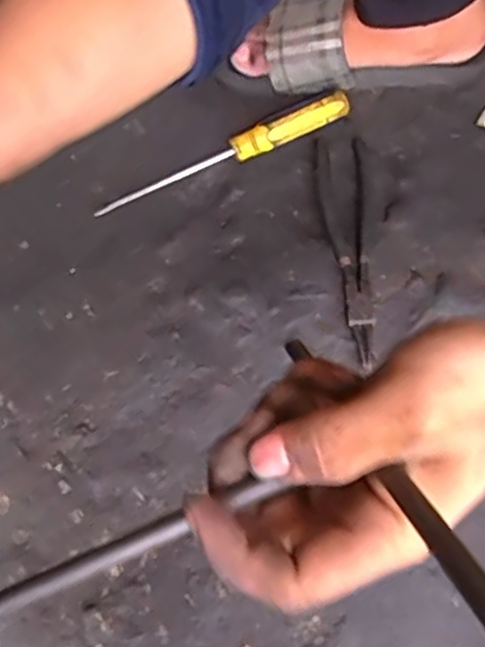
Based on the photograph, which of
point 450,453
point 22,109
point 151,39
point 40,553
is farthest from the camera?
point 40,553

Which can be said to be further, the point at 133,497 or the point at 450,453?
the point at 133,497

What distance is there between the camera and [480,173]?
624 millimetres

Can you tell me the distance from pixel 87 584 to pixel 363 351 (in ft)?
0.954

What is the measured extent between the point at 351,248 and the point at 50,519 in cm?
34.4

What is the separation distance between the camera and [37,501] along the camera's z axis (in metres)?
0.547

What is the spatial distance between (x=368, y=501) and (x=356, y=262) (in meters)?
0.401

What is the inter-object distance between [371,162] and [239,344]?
218mm

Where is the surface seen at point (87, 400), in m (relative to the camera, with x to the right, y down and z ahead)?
(-0.131, 0.066, 0.568)

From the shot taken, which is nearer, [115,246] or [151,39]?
[151,39]

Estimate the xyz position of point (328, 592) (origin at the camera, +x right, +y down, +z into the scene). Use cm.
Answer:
(2.7, 8.4, 20.5)

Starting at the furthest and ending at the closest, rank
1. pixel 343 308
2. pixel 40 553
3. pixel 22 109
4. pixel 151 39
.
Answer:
pixel 343 308 > pixel 40 553 > pixel 151 39 > pixel 22 109

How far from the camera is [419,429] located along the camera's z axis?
0.672 ft

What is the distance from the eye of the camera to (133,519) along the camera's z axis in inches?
21.26

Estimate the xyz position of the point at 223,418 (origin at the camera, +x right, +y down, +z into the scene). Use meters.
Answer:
(-0.016, 0.081, 0.564)

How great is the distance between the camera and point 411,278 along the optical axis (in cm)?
58.9

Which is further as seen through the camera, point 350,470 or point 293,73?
point 293,73

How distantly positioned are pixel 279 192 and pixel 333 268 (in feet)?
0.299

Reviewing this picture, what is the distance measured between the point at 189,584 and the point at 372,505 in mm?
349

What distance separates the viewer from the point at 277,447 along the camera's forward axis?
0.722ft

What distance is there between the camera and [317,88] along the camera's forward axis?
25.68 inches

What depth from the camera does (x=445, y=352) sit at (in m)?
0.219

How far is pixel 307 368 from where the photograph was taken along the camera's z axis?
26.0 centimetres
